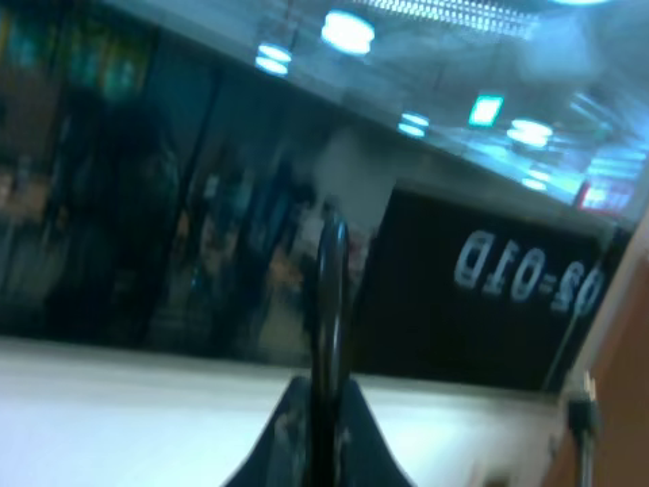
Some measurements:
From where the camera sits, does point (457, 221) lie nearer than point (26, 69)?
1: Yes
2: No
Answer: 2
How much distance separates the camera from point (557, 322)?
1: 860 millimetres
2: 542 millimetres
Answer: 1
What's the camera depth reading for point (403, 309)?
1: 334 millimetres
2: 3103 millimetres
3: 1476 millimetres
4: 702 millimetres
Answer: 4
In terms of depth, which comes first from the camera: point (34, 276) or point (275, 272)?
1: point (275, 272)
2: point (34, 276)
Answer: 2
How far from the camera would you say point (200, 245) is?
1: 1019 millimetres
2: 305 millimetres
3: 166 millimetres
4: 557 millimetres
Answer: 4
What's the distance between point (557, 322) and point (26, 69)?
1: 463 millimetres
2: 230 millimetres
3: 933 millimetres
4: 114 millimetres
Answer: 3
